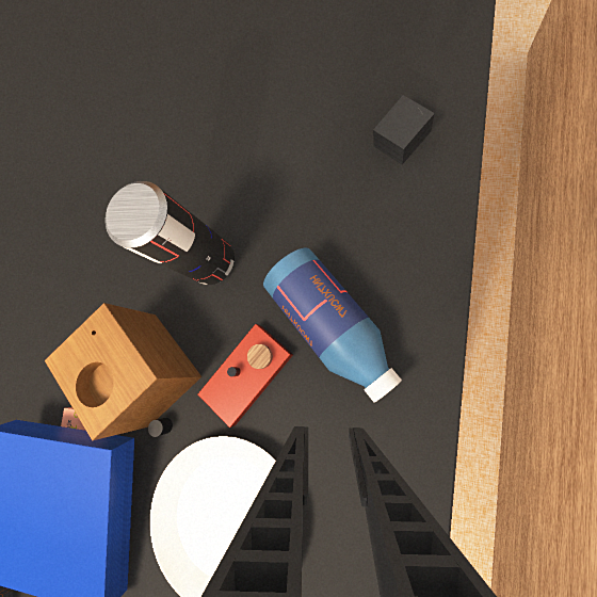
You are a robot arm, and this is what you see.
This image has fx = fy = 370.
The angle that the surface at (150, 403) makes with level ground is 90 degrees.
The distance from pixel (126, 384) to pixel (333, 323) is 18.1 cm.
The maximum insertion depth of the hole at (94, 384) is 1.6 cm.
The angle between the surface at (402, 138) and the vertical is 90 degrees.
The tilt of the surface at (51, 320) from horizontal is 0 degrees.
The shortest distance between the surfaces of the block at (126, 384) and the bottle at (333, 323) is 11.1 cm.
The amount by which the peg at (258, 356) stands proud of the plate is 0.7 cm.
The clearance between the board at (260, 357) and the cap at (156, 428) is 4.4 cm.
